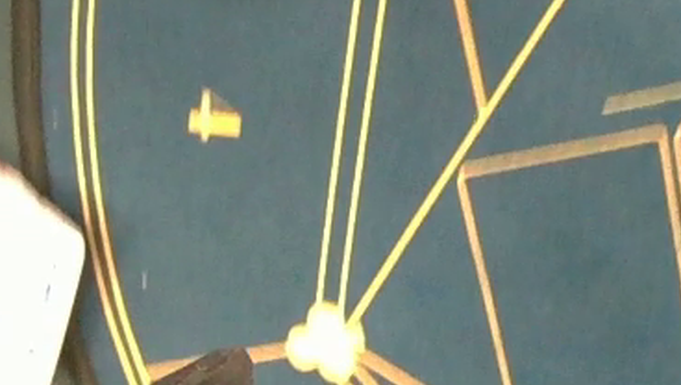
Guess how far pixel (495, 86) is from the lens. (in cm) Around 22.5 centimeters
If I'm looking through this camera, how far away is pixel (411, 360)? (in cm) Around 25.1 centimeters
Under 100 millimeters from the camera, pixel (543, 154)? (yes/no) No
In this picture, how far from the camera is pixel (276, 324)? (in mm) Around 260 millimeters
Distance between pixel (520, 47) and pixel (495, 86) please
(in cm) Around 1.3 centimeters
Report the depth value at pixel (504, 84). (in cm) Around 22.5 centimeters
